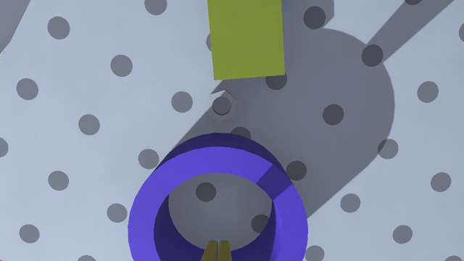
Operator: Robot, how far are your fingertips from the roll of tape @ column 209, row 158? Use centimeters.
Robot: About 5 cm.
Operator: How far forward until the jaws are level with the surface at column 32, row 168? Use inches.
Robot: About 2 in.
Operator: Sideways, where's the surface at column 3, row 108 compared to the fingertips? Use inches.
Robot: Left by 6 in.
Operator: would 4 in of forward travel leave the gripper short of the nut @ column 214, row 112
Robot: No.
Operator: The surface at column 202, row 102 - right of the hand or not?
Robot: No.
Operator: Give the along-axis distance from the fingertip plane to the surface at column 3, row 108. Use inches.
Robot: About 2 in.
